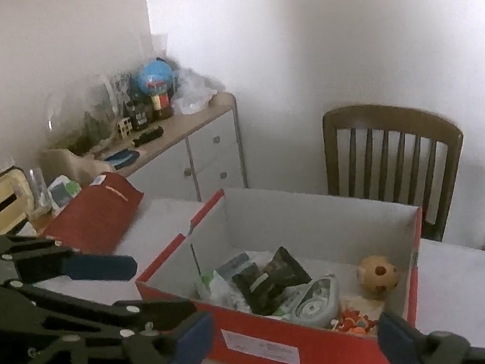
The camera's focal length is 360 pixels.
Looking at the tan spotted round toy near column 378, row 276, how wide is it?
Answer:
0.044 meters.
Camera distance of the red shoebox near column 327, row 233?
Answer:
0.489 meters.
What depth would a depth sensor at the camera report for the tan spotted round toy near column 378, row 276?
Answer:
0.402 meters.
